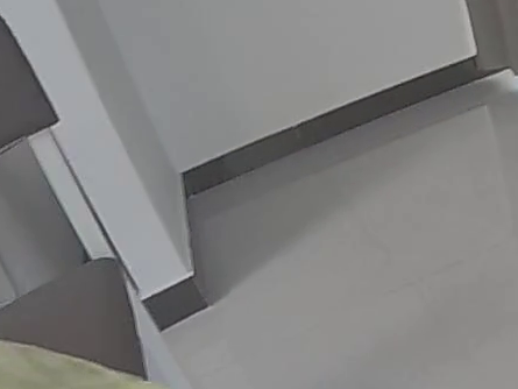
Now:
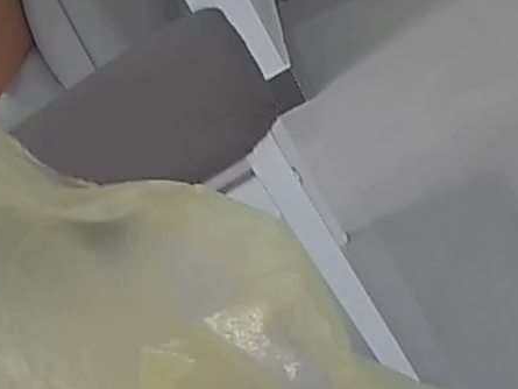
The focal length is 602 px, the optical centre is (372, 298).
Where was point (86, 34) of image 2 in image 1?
[5, 251]
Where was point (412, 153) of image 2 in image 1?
[304, 369]
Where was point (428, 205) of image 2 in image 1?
out of view
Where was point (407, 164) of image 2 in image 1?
[299, 382]
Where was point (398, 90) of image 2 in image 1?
[294, 301]
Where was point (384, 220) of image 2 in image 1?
out of view
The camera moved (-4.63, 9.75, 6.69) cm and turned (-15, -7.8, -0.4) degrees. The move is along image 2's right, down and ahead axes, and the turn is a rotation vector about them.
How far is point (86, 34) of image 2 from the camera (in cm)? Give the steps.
Same point in image 1: (5, 251)
Lens distortion: too large to triangulate
Depth ~ 108.5 cm
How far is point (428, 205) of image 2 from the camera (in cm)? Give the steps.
Same point in image 1: out of view, so can't triangulate
Depth ~ 95.9 cm
